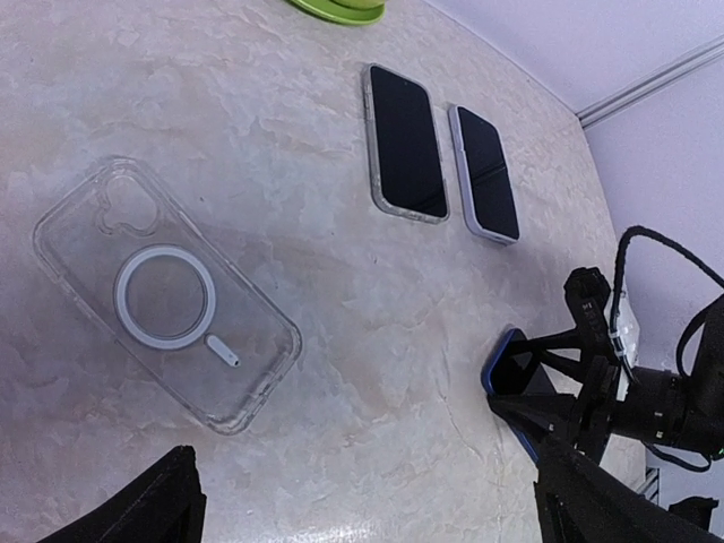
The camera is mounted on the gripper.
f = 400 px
- Sideways and up-down adjustment to point the claw at the phone case located at (x=121, y=212)?
a. 0.13 m left, 0.03 m down
b. 0.13 m right, 0.03 m down
c. 0.13 m right, 0.03 m up
d. 0.13 m left, 0.03 m up
- d
- Sideways and up-down adjustment to point the claw at the green plate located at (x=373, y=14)?
a. 0.01 m right, 0.17 m up
b. 0.01 m right, 0.17 m down
- a
- gripper pushed 0.18 m where it points... still short of the green plate?
a. Yes
b. No
- a
